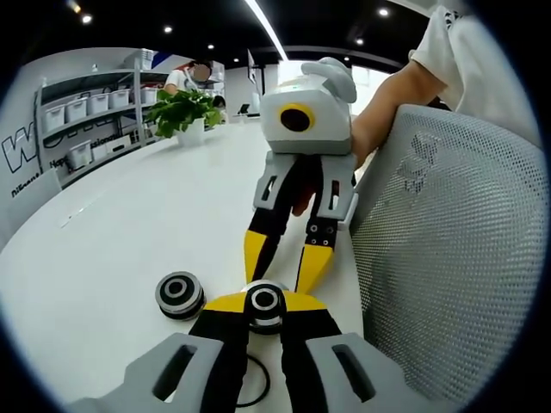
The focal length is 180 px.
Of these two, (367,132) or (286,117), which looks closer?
(286,117)

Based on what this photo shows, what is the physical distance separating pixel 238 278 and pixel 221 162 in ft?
1.299

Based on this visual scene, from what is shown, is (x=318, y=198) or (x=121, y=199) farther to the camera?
(x=121, y=199)

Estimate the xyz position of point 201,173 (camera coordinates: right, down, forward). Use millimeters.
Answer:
(-174, -87, 410)

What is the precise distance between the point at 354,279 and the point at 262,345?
103 mm

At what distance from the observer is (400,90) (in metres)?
0.189

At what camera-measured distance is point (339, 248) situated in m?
0.193

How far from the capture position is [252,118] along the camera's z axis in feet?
6.234

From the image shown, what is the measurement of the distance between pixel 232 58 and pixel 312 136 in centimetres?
593.3

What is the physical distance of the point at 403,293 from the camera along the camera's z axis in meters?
0.124

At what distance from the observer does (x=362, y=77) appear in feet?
12.516

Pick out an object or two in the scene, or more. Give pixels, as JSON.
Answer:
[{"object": "loose thin black rubber ring", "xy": [251, 379]}]

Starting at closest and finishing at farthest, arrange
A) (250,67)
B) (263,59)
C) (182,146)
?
(182,146)
(250,67)
(263,59)

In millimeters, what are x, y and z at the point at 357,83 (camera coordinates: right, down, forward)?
(2466, -3666, 3962)

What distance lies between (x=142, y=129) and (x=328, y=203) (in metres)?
2.669

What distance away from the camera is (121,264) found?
0.159 meters

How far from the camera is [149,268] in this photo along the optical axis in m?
0.161

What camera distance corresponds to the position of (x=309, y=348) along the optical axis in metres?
0.052
